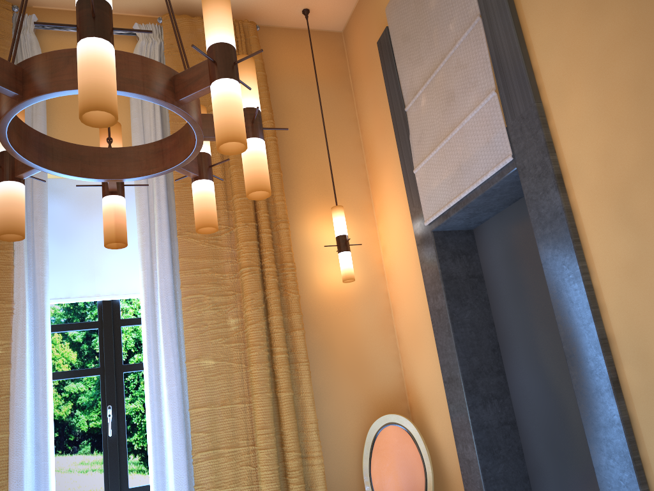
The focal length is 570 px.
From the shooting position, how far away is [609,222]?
2178mm

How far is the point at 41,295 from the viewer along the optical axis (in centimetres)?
330

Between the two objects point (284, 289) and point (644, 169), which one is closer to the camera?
point (644, 169)

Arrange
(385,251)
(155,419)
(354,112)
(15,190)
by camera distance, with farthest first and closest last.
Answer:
(354,112) > (385,251) > (155,419) > (15,190)

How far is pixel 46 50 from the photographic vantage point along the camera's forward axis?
3868mm

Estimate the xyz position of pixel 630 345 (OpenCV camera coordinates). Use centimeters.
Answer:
(113, 33, 211)

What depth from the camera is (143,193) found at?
3663 mm

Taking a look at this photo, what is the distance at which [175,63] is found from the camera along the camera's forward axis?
3.95 m

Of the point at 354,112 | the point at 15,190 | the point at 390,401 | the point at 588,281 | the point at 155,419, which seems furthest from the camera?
the point at 354,112

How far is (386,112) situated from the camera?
3.99 metres

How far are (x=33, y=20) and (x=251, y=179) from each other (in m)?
2.91

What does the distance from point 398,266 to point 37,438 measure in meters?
2.42

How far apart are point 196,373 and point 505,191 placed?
6.70ft

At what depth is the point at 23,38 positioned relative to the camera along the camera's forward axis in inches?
148

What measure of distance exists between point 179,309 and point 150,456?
87 centimetres

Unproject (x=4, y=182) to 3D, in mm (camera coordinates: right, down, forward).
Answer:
(-1135, -263, 1991)

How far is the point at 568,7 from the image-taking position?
2.32 m

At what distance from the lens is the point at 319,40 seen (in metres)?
4.58

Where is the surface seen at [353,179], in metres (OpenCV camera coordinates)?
(0.20, -0.59, 4.29)

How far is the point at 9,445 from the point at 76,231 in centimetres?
141

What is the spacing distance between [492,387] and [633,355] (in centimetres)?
118

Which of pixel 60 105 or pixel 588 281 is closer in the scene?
pixel 588 281

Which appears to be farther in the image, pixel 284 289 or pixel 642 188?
pixel 284 289
